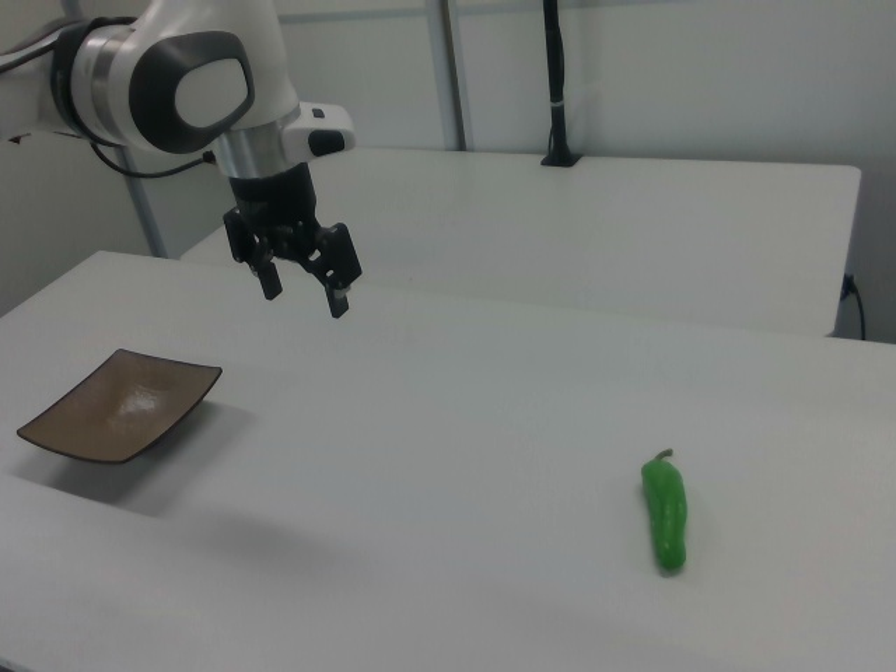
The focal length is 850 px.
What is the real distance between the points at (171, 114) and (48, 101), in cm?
12.2
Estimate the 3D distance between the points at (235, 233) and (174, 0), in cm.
26.3
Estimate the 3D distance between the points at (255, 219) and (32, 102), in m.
0.209
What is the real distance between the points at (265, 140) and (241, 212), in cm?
9.1
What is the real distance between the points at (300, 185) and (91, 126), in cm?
18.8
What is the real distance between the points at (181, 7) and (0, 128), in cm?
16.8
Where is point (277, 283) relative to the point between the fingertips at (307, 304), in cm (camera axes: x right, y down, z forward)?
-3.5, -2.3, 1.8
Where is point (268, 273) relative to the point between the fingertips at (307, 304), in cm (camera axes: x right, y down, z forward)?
-4.2, -3.3, 0.2
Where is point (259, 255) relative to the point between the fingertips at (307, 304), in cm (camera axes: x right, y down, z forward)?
-4.3, -4.9, -3.6
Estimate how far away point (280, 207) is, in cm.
79.5
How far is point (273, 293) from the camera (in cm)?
91.9
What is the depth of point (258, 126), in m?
0.739
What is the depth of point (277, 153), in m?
0.759
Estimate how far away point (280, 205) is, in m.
0.793
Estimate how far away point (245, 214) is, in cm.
80.8
